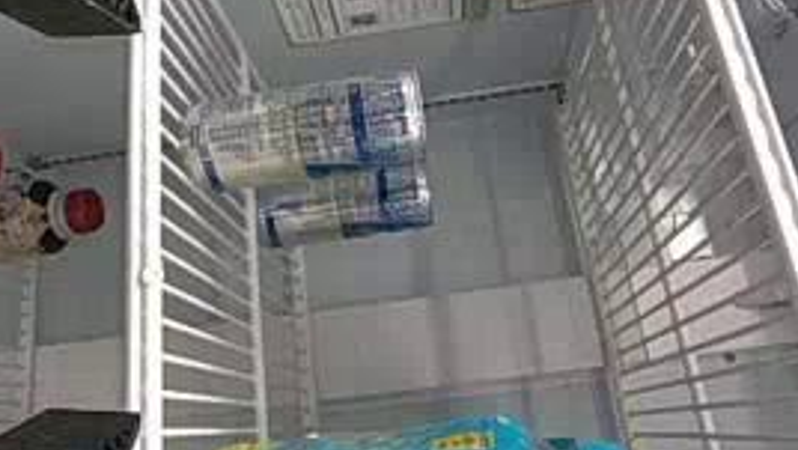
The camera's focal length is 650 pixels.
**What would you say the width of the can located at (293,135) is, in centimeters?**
5.1

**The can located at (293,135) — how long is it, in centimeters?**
13.2

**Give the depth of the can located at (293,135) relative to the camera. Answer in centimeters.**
35.0

